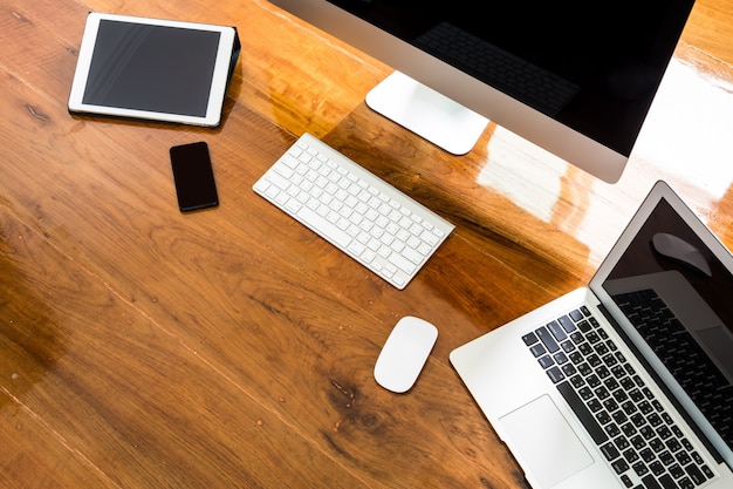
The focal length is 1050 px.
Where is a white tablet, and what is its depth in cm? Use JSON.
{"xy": [153, 69], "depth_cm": 166.9}
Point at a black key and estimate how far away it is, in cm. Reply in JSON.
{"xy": [582, 413], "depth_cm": 141.2}
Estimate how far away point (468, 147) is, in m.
1.632
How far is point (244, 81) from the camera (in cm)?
171.9
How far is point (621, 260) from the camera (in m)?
1.425
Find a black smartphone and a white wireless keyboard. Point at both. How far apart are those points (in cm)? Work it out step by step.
Black smartphone: pixel (193, 177), depth ≈ 161.6 cm
White wireless keyboard: pixel (354, 209), depth ≈ 157.6 cm
Offset across the image ≈ 25.2 cm
Depth offset = 161.6 − 157.6 = 4.0 cm
Straight-line distance = √(offset across the image² + depth offset²) = √(25.2² + 4.0²) = 25.5 cm
